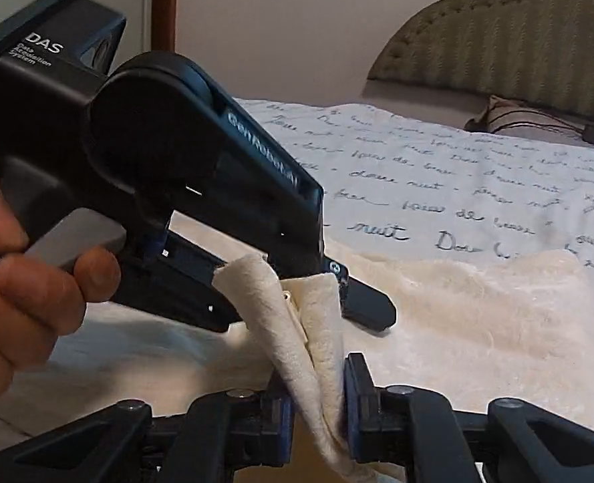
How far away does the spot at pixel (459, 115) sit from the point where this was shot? Around 4.9 feet
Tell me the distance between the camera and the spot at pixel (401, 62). Around 4.8 feet
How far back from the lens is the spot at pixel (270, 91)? Around 5.6 feet
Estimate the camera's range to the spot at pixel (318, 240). Around 0.6 feet
